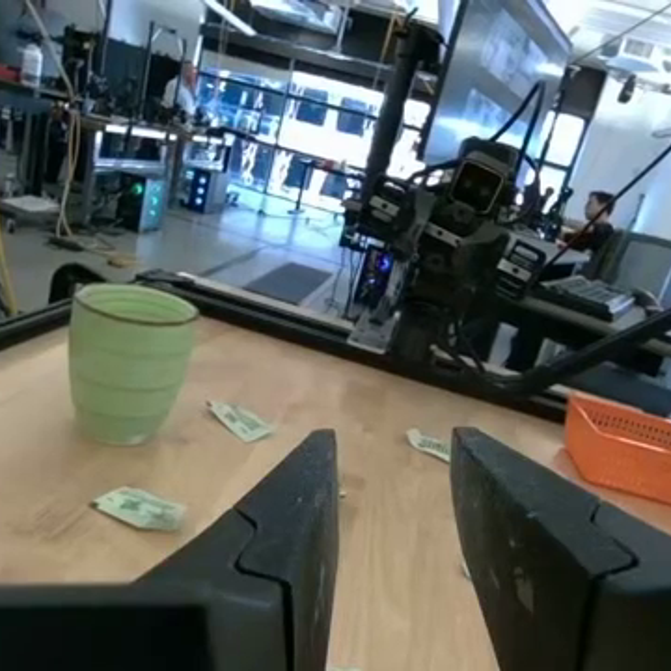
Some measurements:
- Tell me how wide the green mug is.
a. 0.079m
b. 0.055m
- a
- how far away is the green mug at pixel (133, 325) from the orange bin at pixel (647, 455)
a. 0.144m
b. 0.323m
c. 0.485m
d. 0.216m
- c
- Need to know how long the green mug is before moving on.
a. 0.123m
b. 0.238m
c. 0.459m
d. 0.064m
- a
- I'd like the distance from the camera to the orange bin.
a. 0.577m
b. 0.843m
- a
